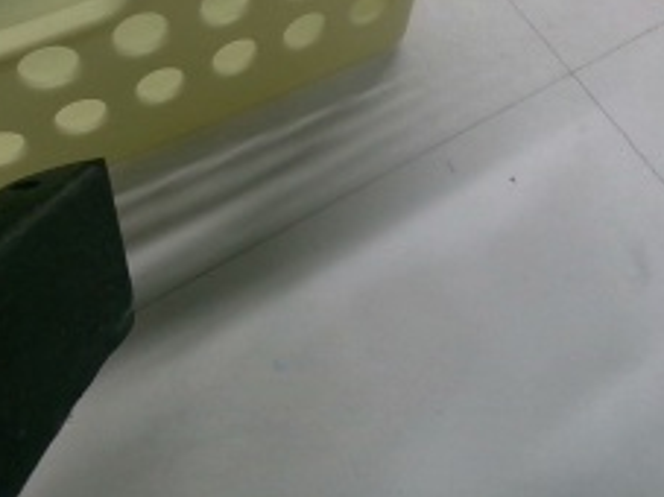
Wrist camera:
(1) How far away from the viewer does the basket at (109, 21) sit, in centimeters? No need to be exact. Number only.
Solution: 11
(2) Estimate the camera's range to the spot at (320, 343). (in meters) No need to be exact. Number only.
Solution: 0.13
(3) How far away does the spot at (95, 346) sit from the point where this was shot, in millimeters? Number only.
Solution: 82
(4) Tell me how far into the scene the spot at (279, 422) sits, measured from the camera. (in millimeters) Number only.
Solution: 124
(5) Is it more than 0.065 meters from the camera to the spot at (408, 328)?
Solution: yep
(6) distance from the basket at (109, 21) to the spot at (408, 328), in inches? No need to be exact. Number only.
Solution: 3
